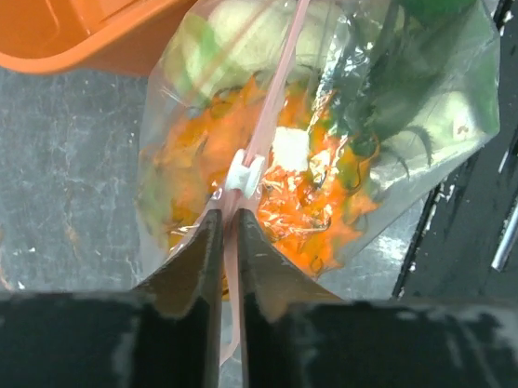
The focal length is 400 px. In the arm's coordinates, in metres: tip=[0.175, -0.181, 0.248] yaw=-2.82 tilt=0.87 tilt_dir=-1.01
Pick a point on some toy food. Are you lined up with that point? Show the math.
Toy food: at (300, 197)
Where the gripper would land if lowered straight down: (300, 175)
Offset right in the picture ≈ 0.025 m
Offset up in the picture ≈ 0.005 m, ignoring height (the point only appears below the landing spot because of the viewpoint)
Picture right, in the arm's axes = (cos(yaw), sin(yaw)) = (cos(-2.82), sin(-2.82)) = (-0.949, -0.316)
Picture up, in the arm's axes = (-sin(yaw), cos(yaw)) = (0.316, -0.949)
Move = offset right * picture right + offset up * picture up = 0.025 * (-0.949, -0.316) + 0.005 * (0.316, -0.949) = (-0.022, -0.013) m
New position = tip + move = (0.175, -0.181) + (-0.022, -0.013) = (0.153, -0.194) m
Length of the move = sqrt((-0.022)^2 + (-0.013)^2) = 0.026 m
Lined up (within 0.02 m)? 0.026 >= 0.02, so no
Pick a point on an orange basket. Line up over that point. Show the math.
Orange basket: at (20, 25)
Where the gripper would land if lowered straight down: (300, 175)
Offset right in the picture ≈ -0.200 m
Offset up in the picture ≈ 0.121 m
Picture right, in the arm's axes = (cos(yaw), sin(yaw)) = (cos(-2.82), sin(-2.82)) = (-0.949, -0.316)
Picture up, in the arm's axes = (-sin(yaw), cos(yaw)) = (0.316, -0.949)
Move = offset right * picture right + offset up * picture up = -0.200 * (-0.949, -0.316) + 0.121 * (0.316, -0.949) = (0.228, -0.052) m
New position = tip + move = (0.175, -0.181) + (0.228, -0.052) = (0.403, -0.233) m
Length of the move = sqrt(0.228^2 + (-0.052)^2) = 0.234 m
Already lined up (within 0.02 m)? 0.234 >= 0.02, so no
